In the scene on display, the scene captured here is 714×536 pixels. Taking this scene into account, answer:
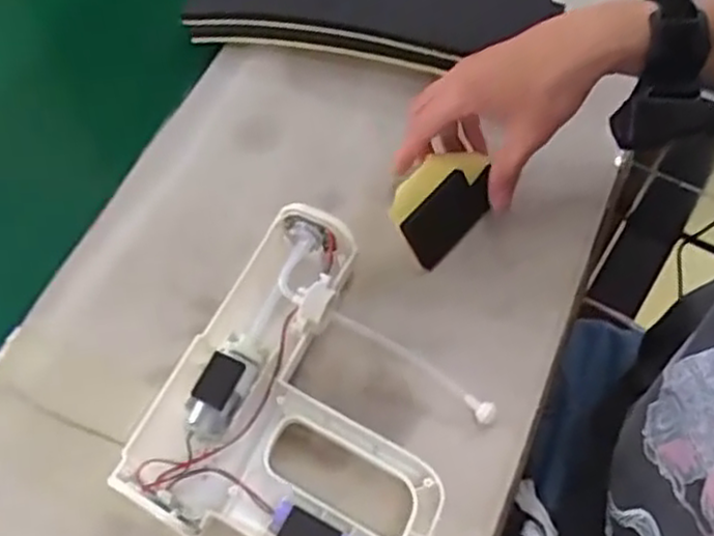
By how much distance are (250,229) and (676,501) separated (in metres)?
0.336

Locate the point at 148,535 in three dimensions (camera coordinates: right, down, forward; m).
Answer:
(-0.122, 0.157, 0.458)

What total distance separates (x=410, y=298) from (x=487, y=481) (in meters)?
0.132

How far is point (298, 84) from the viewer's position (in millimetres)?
611

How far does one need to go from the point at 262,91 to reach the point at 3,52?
47.1cm

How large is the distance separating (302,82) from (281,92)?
18mm

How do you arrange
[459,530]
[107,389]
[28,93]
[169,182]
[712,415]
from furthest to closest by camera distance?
1. [28,93]
2. [169,182]
3. [107,389]
4. [459,530]
5. [712,415]

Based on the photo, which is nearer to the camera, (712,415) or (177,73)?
(712,415)

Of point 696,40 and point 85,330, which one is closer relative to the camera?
point 696,40

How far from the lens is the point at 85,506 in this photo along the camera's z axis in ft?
1.539

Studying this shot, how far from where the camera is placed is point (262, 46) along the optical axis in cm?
62.8

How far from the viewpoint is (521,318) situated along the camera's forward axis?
516 millimetres

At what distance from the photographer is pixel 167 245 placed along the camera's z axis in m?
0.557

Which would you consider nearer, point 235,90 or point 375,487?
point 375,487

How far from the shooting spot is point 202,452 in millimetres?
473

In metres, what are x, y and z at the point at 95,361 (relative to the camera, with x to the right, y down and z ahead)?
(-0.172, 0.061, 0.513)

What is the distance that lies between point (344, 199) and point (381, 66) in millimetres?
112

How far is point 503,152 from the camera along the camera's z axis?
0.516m

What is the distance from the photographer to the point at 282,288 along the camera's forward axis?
0.518m

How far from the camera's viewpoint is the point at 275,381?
1.589 feet

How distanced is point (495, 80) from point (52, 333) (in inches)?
13.41

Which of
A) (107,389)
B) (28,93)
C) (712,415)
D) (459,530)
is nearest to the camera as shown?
(712,415)

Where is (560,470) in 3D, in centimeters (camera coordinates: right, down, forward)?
(15.5, 15.5, 58.9)
